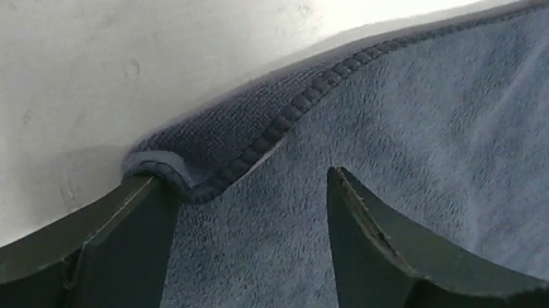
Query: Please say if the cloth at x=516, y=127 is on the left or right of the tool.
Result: Right, that's it.
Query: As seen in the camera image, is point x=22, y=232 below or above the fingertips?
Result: In the camera image, point x=22, y=232 is below the fingertips.
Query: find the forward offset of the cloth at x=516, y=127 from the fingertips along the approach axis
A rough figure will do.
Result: 2 in forward.
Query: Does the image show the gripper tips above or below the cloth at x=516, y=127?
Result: The gripper tips appear below the cloth at x=516, y=127 in the image.
